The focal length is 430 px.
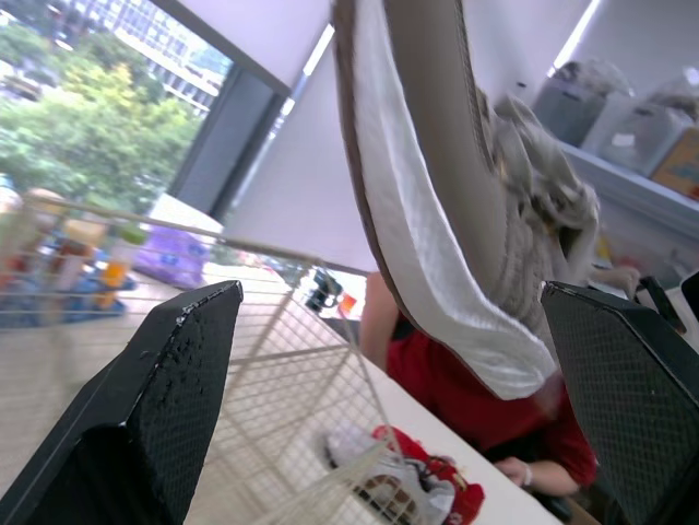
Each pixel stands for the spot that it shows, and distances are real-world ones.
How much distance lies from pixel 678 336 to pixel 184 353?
81 millimetres

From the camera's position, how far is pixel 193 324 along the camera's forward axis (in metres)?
0.076

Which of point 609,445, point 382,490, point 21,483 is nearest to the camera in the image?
point 21,483

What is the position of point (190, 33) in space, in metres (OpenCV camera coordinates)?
(-0.366, -0.508, 0.955)

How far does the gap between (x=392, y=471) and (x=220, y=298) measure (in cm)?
44.1

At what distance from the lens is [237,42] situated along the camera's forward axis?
96.4 cm

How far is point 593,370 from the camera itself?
0.271 feet

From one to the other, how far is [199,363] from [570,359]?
77 mm

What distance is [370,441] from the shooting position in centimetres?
55.0

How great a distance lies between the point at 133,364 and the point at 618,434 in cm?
8.1

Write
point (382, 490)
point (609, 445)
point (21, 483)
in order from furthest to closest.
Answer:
1. point (382, 490)
2. point (609, 445)
3. point (21, 483)

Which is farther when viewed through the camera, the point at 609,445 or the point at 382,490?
the point at 382,490

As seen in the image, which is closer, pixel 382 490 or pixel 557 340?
pixel 557 340

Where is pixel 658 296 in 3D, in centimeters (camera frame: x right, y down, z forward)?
(18.7, 2.2, 26.3)

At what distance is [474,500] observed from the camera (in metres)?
0.502

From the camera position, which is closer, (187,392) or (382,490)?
(187,392)

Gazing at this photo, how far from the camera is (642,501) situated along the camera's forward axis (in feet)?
0.218

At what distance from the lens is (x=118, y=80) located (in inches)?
36.34

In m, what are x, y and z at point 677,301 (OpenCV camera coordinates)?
(0.197, 0.025, 0.260)

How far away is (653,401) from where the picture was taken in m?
0.065

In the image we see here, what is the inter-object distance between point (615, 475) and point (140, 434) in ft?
0.258

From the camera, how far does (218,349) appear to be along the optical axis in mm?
91

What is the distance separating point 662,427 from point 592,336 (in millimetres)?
23
